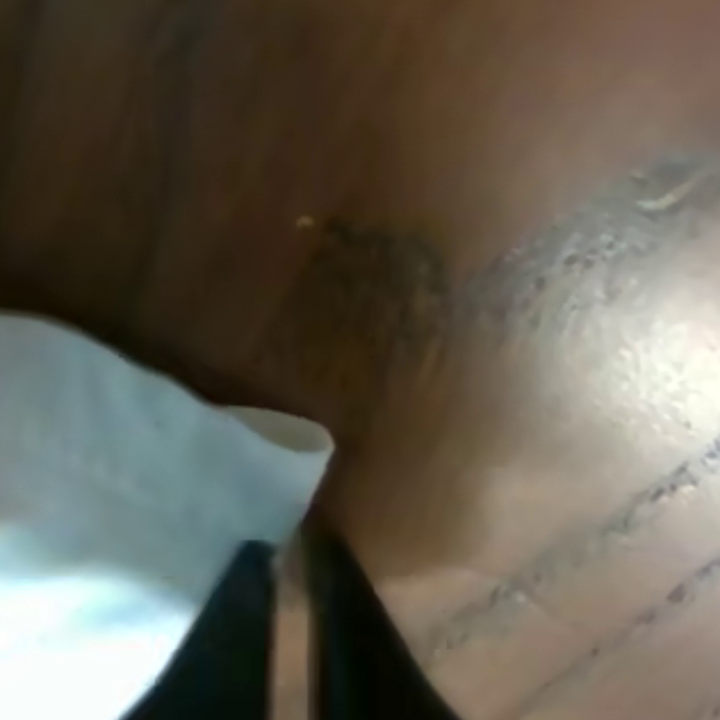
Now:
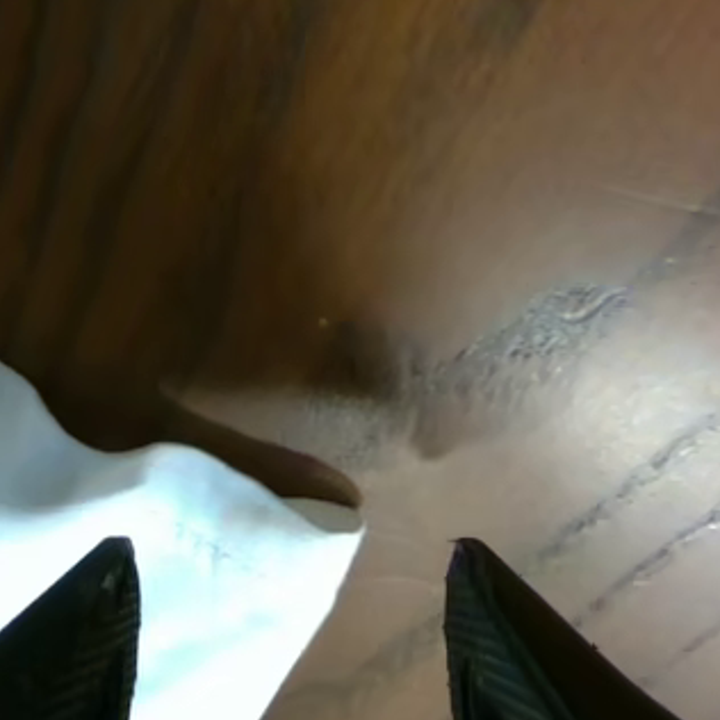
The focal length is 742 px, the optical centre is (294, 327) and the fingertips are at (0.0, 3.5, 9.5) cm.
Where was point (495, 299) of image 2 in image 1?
[544, 184]
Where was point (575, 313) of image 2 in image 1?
[658, 201]
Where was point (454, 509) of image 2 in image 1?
[489, 470]
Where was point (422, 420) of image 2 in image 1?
[444, 354]
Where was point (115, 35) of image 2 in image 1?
out of view
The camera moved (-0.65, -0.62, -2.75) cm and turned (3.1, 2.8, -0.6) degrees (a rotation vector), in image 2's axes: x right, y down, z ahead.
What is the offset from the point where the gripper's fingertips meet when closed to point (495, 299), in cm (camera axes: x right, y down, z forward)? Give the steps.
In image 1: (544, 184)
Lens distortion: small
Corrected for the turn = (544, 184) rotated by (-3.1, -2.8, 0.6) degrees = (503, 229)
Parallax in y = 229 − 299 = -70 px
Pixels from centre = 229 − 327 = -98 px
Depth = (focal length × move down − pixels from centre × move ahead) ÷ parallax = (742 × (-0.62) − (-98) × (-2.75)) ÷ (-70) = (-460.04 − 269.5) ÷ (-70) = -729.54 ÷ (-70) = 10.4 cm
Right of the camera = (x − centre x) × depth ÷ focal length = (495 − 294) × 10.4 ÷ 742 = 2.8 cm
Down from the camera = (y − centre y) × depth ÷ focal length = (299 − 327) × 10.4 ÷ 742 = -0.4 cm
Offset = (right, down, depth) − fingertips = (2.8, -0.4, 10.4) − (0.0, 3.5, 9.5) = (2.8, -3.9, 0.9) cm
Between the fingers? no
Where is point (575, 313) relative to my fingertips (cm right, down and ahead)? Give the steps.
In image 1: (658, 201)
Lens distortion: small
Corrected for the turn = (658, 201) rotated by (-3.1, -2.8, 0.6) degrees = (613, 248)
Parallax in y = 248 − 313 = -65 px
Pixels from centre = 248 − 327 = -79 px
Depth = (focal length × move down − pixels from centre × move ahead) ÷ parallax = (742 × (-0.62) − (-79) × (-2.75)) ÷ (-65) = (-460.04 − 217.25) ÷ (-65) = -677.29 ÷ (-65) = 10.4 cm
Right of the camera = (x − centre x) × depth ÷ focal length = (575 − 294) × 10.4 ÷ 742 = 3.9 cm
Down from the camera = (y − centre y) × depth ÷ focal length = (313 − 327) × 10.4 ÷ 742 = -0.2 cm
Offset = (right, down, depth) − fingertips = (3.9, -0.2, 10.4) − (0.0, 3.5, 9.5) = (3.9, -3.7, 0.9) cm
Between the fingers? no
